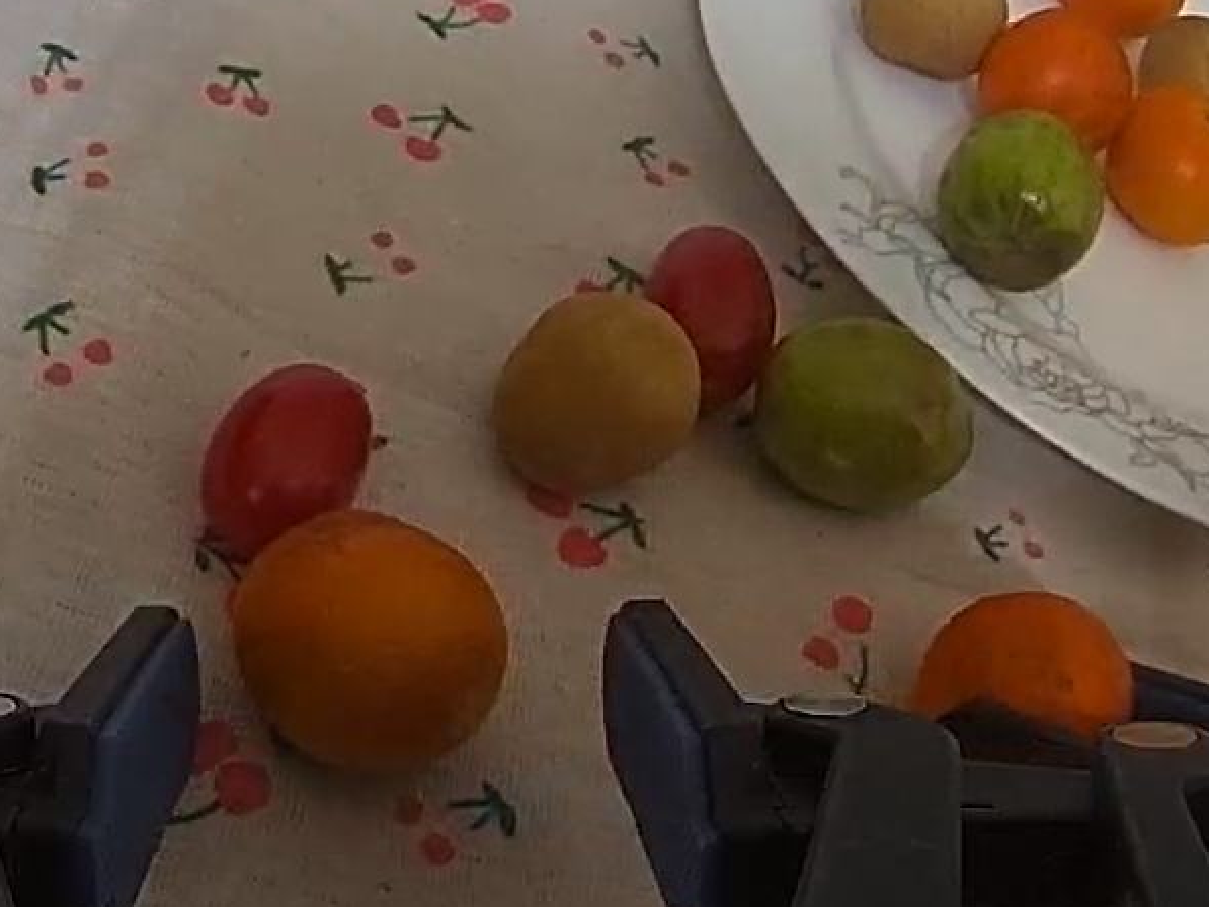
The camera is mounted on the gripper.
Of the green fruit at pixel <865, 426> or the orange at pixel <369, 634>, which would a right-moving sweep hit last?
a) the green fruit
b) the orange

a

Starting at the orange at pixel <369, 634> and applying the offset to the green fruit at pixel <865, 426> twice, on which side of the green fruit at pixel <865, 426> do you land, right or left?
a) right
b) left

a

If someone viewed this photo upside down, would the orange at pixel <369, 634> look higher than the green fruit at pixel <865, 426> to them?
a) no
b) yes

b

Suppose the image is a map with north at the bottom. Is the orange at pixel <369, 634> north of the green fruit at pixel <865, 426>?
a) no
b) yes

b

